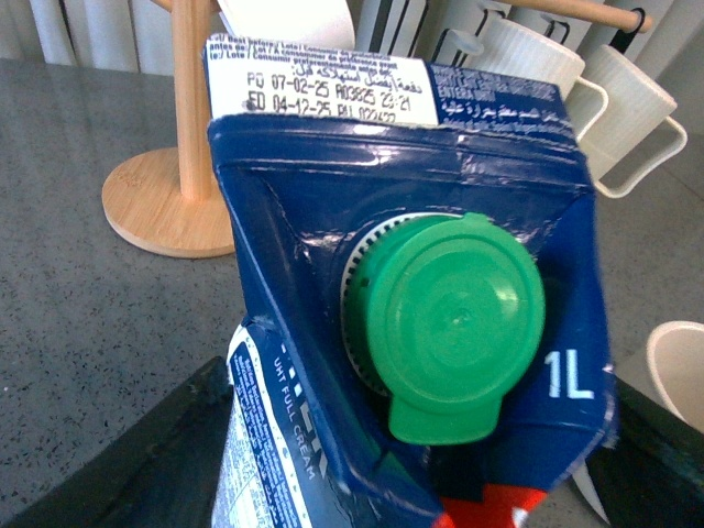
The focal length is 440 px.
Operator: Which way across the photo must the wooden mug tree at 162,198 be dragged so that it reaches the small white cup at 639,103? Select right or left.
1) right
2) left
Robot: 1
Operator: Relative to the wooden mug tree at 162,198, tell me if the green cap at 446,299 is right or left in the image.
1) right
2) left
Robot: 1
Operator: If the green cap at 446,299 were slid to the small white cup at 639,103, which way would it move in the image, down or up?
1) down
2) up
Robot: 2
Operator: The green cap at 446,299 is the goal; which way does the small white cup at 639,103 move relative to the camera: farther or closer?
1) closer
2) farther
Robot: 1
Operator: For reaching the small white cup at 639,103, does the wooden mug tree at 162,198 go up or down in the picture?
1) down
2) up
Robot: 2
